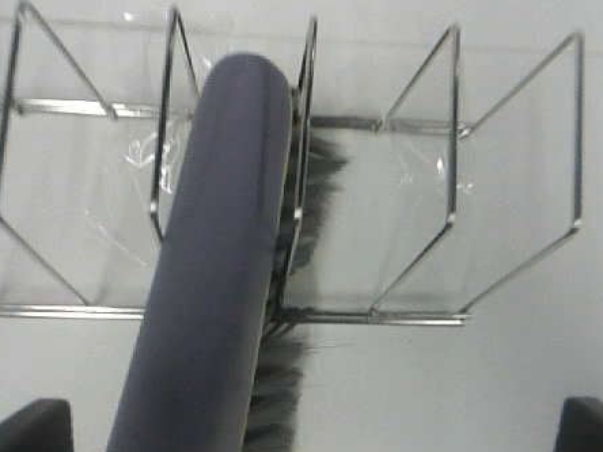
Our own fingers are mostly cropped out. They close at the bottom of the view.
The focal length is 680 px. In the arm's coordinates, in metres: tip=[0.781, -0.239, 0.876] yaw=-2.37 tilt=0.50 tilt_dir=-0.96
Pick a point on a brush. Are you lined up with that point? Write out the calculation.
Brush: at (198, 361)
Spot straight below the gripper: (274, 397)
Gap right in the picture ~ -0.022 m
Gap up in the picture ~ 0.015 m
Picture right, in the arm's axes = (cos(yaw), sin(yaw)) = (cos(-2.37), sin(-2.37)) = (-0.717, -0.697)
Picture up, in the arm's axes = (-sin(yaw), cos(yaw)) = (0.697, -0.717)
Move = gap right * picture right + gap up * picture up = -0.022 * (-0.717, -0.697) + 0.015 * (0.697, -0.717) = (0.026, 0.005) m
Goal = tip + move = (0.781, -0.239) + (0.026, 0.005) = (0.807, -0.234) m
Length of the move = sqrt(0.026**2 + 0.005**2) = 0.026 m
Lined up (within 0.02 m)? 0.026 >= 0.02, so no
